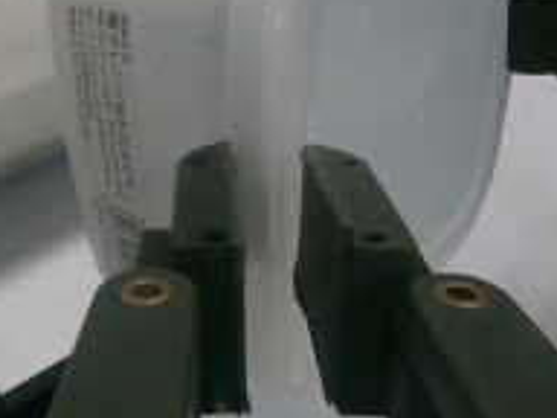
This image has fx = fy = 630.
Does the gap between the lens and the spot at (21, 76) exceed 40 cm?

No.

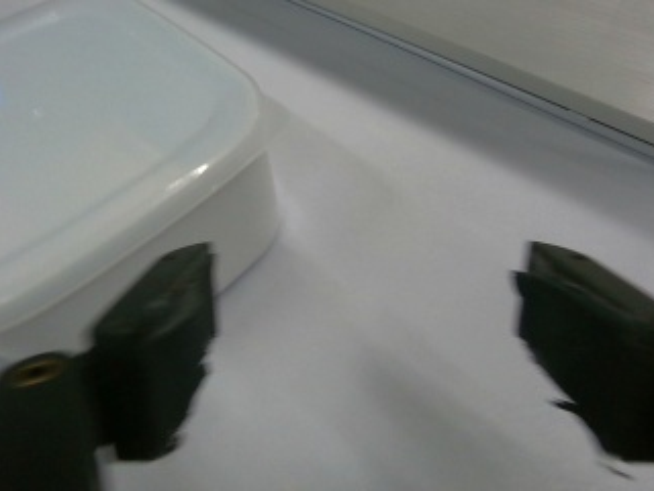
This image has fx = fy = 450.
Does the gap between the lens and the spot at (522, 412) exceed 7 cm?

Yes.

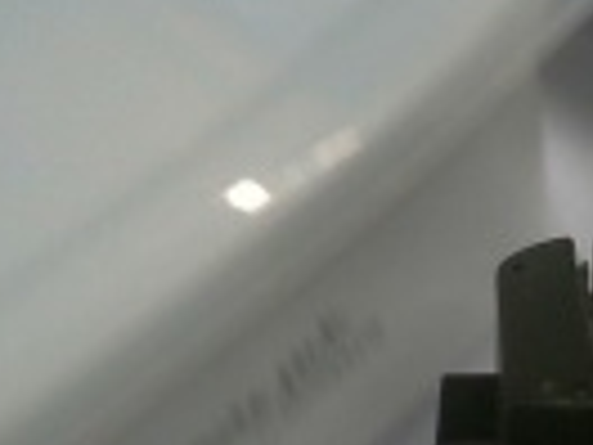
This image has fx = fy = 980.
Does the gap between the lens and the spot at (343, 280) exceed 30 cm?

No.

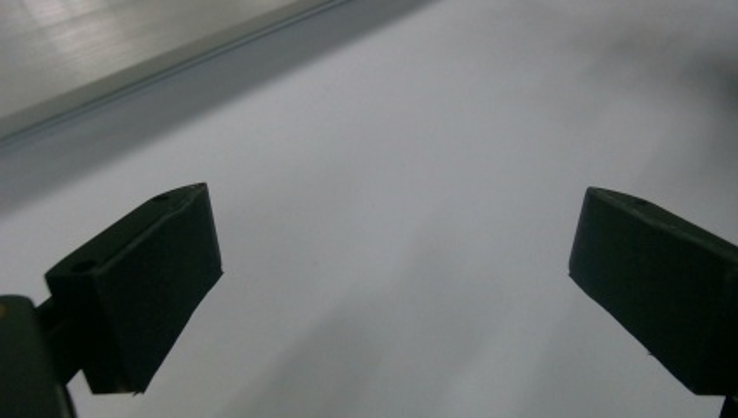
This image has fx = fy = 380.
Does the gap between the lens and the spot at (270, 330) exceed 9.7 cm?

Yes.

